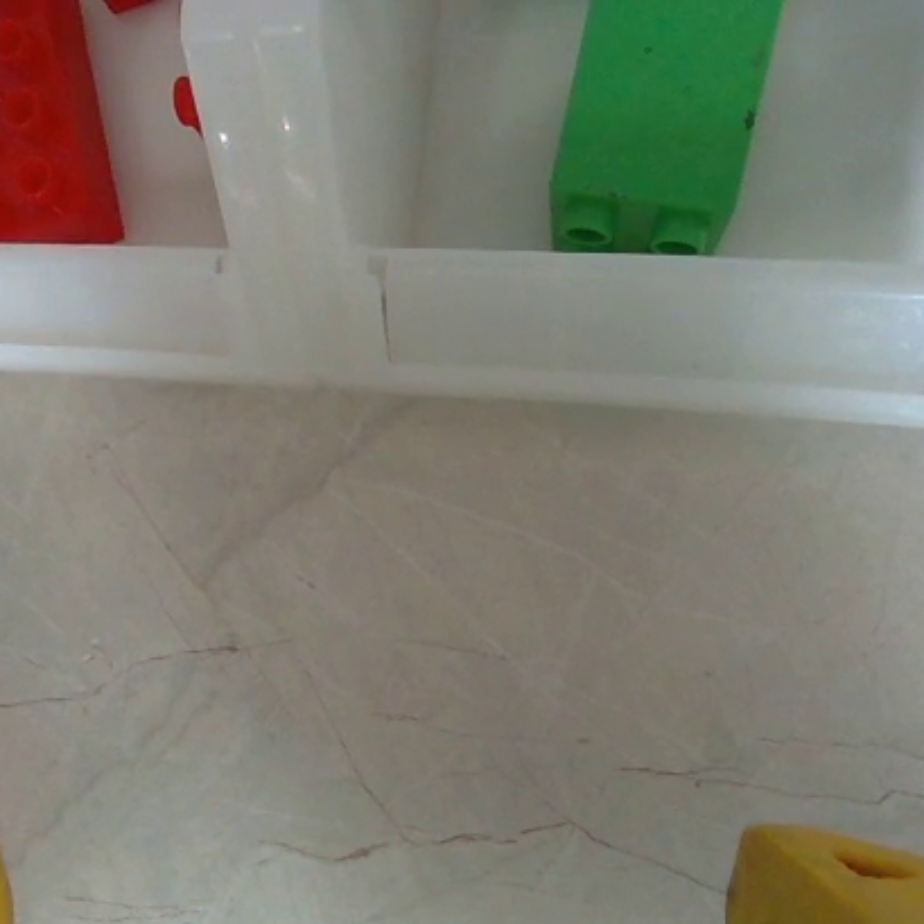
If a tool sweeps the divider at (x=274, y=181) rightward in the camera image, does the divider at (x=274, y=181) get closer to the long red brick at (x=21, y=114)?

No.

Counting the long red brick at (x=21, y=114) and the green brick at (x=663, y=114), how many lie further right in the image than the green brick at (x=663, y=114): none or one?

None.

Would the green brick at (x=663, y=114) be left of centre in a horizontally flipped copy of this image?

Yes.

Turned upside down by a half turn, would the image show the containers at (x=658, y=342) in its right half?

No.

